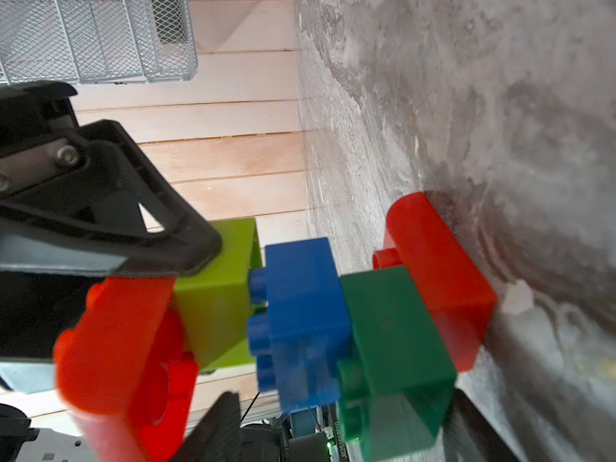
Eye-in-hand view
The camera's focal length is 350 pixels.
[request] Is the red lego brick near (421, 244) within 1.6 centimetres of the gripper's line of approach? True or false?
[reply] False
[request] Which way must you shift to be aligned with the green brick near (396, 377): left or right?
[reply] Right
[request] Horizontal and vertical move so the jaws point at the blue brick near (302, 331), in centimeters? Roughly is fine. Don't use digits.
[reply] Left: one centimetre, up: three centimetres
